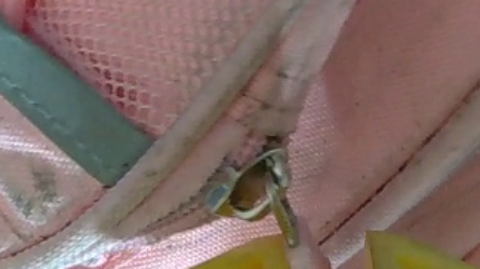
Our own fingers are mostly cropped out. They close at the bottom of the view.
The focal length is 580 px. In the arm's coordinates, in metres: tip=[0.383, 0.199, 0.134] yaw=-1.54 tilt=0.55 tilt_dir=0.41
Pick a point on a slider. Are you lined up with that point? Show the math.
Slider: at (252, 186)
Spot straight below the gripper: (335, 264)
Offset right in the picture ≈ -0.010 m
Offset up in the picture ≈ 0.014 m
Picture right, in the arm's axes = (cos(yaw), sin(yaw)) = (cos(-1.54), sin(-1.54)) = (0.031, -1.000)
Picture up, in the arm's axes = (-sin(yaw), cos(yaw)) = (1.000, 0.031)
Move = offset right × picture right + offset up × picture up = -0.010 × (0.031, -1.000) + 0.014 × (1.000, 0.031) = (0.014, 0.010) m
New position = tip + move = (0.383, 0.199) + (0.014, 0.010) = (0.397, 0.209) m
Length of the move = √(0.014² + 0.010²) = 0.017 m
Lined up (within 0.02 m)? 0.017 < 0.02, so yes
